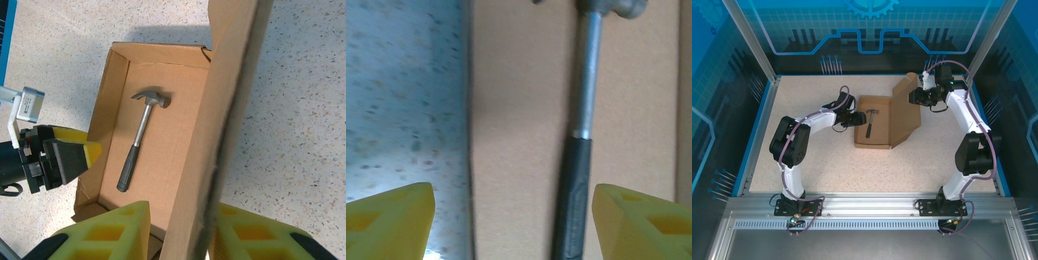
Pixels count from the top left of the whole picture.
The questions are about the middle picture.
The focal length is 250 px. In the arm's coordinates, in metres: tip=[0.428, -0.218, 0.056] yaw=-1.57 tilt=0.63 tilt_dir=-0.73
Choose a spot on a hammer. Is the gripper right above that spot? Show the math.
Hammer: at (586, 109)
Where the gripper would land: (478, 168)
Offset right in the image ≈ 0.061 m
Offset up in the image ≈ 0.029 m
Image right, in the arm's axes = (cos(yaw), sin(yaw)) = (cos(-1.57), sin(-1.57)) = (0.001, -1.000)
Image up, in the arm's axes = (-sin(yaw), cos(yaw)) = (1.000, 0.001)
Move = offset right × image right + offset up × image up = 0.061 × (0.001, -1.000) + 0.029 × (1.000, 0.001) = (0.029, -0.061) m
Target = tip + move = (0.428, -0.218) + (0.029, -0.061) = (0.457, -0.279) m
Distance to move = √(0.029² + (-0.061)²) = 0.068 m
Lined up (within 0.02 m)? 0.068 ≥ 0.02, so no
